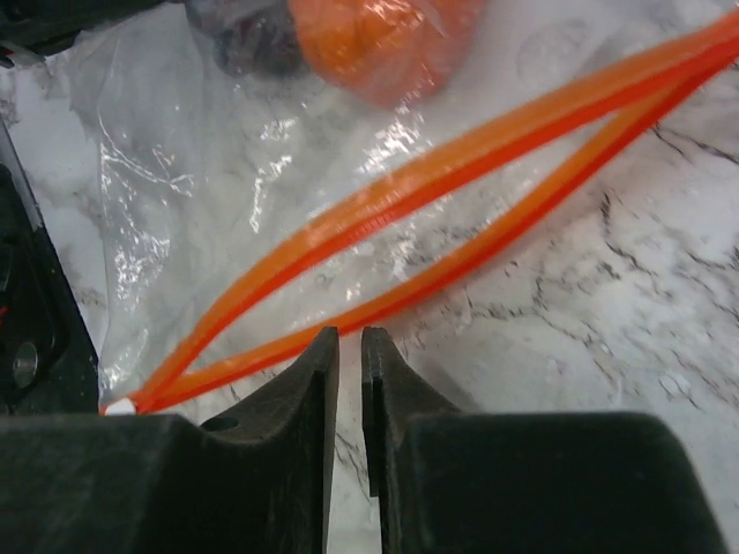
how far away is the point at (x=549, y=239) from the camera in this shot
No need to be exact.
16 centimeters

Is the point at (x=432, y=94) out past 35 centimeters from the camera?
no

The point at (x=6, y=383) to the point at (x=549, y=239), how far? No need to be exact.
35 centimeters

